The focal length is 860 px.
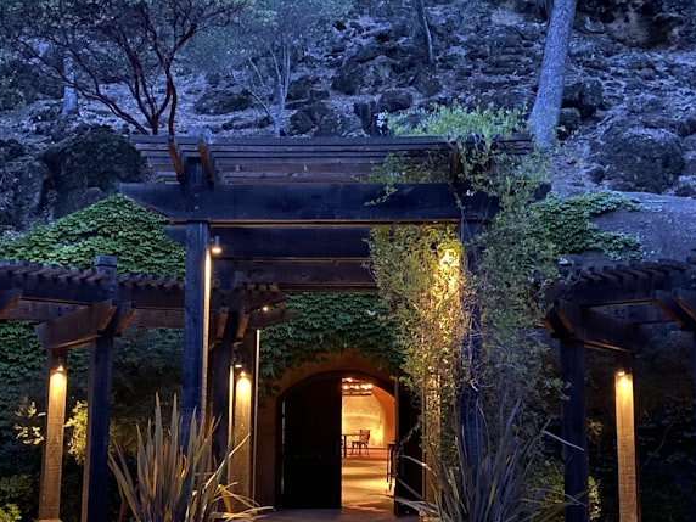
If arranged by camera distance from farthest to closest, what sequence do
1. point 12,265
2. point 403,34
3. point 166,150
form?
point 403,34, point 12,265, point 166,150

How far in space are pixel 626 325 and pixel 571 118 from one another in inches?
363

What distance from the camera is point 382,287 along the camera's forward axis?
6.14 m

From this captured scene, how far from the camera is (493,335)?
18.1 feet

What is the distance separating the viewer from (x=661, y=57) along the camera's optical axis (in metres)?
19.1

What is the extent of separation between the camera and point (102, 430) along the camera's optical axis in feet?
23.7

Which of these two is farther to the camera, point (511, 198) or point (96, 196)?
point (96, 196)

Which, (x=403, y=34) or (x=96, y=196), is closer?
(x=96, y=196)

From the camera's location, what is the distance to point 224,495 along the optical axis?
5.28 m

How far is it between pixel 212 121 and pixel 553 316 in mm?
12832

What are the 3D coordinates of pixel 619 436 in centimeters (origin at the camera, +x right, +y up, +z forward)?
(252, -163, 801)

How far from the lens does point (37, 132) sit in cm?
1683

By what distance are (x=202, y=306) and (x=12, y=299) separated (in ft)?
5.41

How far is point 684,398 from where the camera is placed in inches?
386

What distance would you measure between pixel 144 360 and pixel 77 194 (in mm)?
4608

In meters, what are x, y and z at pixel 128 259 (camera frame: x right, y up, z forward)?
(-2.92, 0.01, 11.32)

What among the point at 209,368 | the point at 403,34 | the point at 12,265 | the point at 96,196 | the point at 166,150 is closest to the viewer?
the point at 166,150

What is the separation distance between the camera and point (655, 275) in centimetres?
628

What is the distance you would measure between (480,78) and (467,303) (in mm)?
14006

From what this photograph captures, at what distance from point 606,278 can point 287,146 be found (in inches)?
107

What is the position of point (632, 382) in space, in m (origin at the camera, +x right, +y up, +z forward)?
(2.58, -1.11, 7.88)

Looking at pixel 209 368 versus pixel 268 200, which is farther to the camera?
pixel 209 368

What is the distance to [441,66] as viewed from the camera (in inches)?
752
